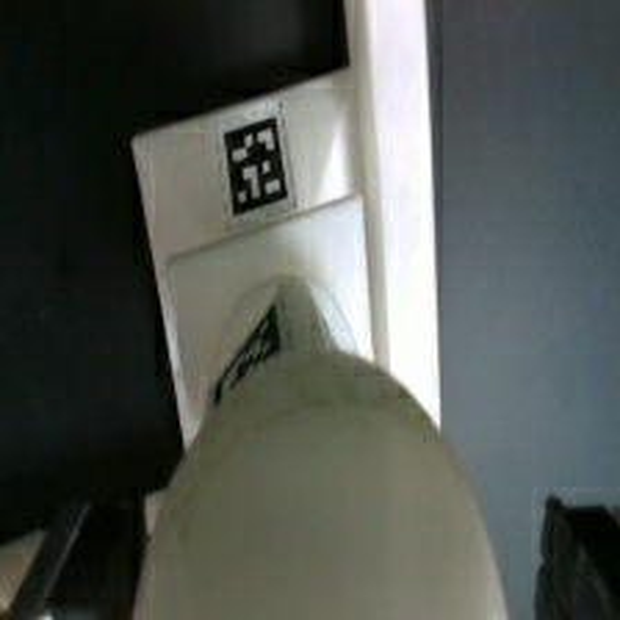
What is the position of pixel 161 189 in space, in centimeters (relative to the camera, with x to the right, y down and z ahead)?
(-5.7, -2.4, 16.3)

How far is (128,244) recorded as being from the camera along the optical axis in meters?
0.18

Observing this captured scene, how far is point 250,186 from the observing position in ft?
0.53

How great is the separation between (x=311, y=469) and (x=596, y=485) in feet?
0.81

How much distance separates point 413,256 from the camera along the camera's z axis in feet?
0.54

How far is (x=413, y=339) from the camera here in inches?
6.77

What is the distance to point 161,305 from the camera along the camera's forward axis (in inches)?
7.06

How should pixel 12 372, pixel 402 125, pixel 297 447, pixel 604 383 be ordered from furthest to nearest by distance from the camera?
pixel 604 383 → pixel 12 372 → pixel 402 125 → pixel 297 447

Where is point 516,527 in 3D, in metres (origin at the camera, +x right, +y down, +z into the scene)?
(0.110, 0.068, 0.240)

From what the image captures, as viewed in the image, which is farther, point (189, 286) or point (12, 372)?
point (12, 372)

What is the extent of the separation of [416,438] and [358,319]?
0.07 m

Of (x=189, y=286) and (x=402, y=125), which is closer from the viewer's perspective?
(x=189, y=286)

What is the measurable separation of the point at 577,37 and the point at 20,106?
22.9 centimetres

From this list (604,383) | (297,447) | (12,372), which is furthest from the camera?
(604,383)

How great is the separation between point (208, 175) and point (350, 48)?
0.209 feet

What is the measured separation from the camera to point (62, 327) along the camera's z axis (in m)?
0.18

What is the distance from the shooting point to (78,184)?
0.17 m

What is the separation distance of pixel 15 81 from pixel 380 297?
14.3 centimetres

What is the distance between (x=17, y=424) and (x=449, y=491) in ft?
0.61

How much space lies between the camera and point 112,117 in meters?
0.17

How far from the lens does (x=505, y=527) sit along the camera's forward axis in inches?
9.39

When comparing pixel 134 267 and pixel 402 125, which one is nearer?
pixel 402 125

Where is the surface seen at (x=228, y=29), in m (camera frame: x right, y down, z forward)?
(-0.033, -0.060, 0.169)
